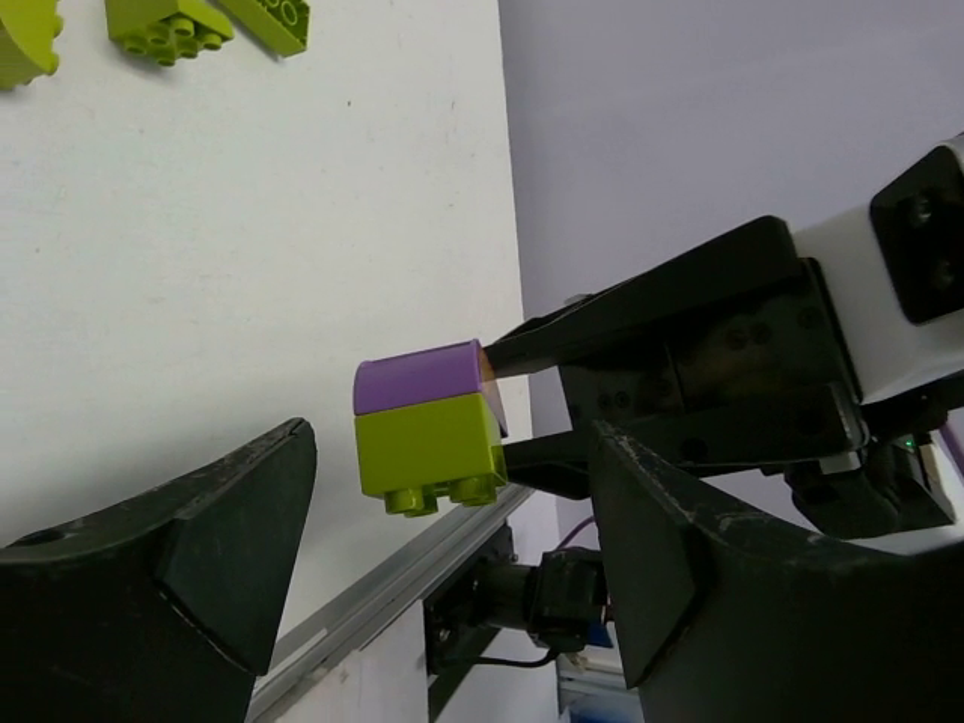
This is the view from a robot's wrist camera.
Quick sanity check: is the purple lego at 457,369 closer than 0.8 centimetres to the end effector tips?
No
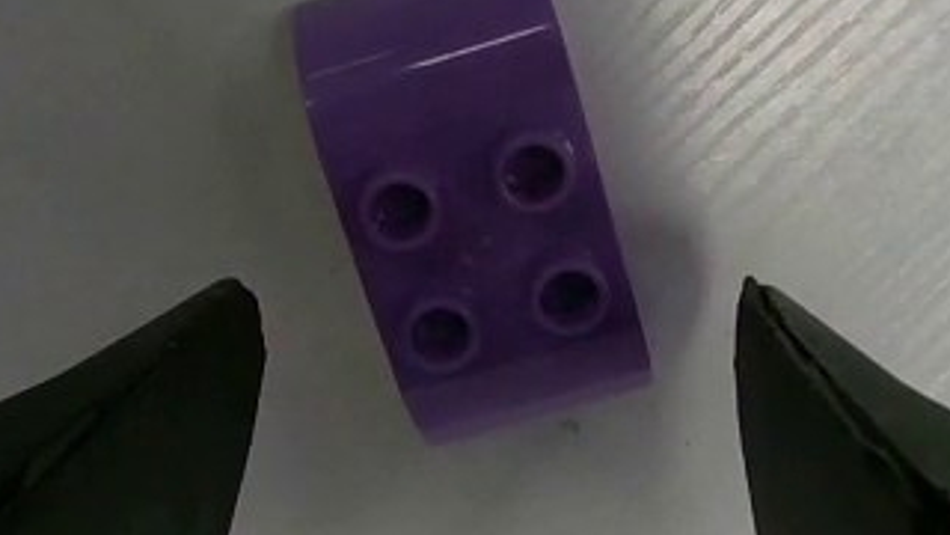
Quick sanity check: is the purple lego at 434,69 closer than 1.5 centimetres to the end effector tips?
No
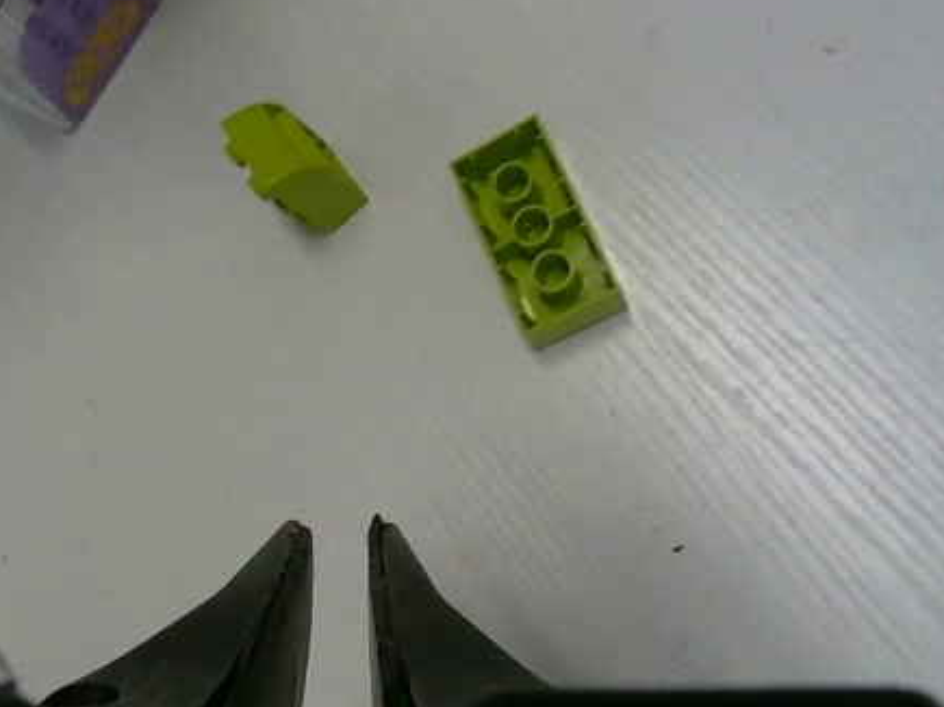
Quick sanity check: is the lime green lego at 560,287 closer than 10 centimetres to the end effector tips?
No
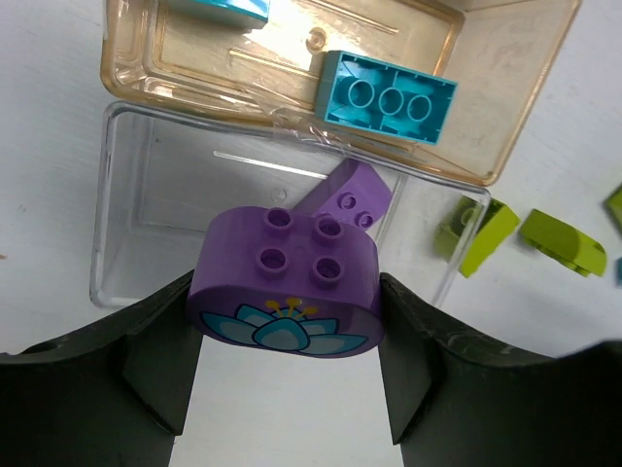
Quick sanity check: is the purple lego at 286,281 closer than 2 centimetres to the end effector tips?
No
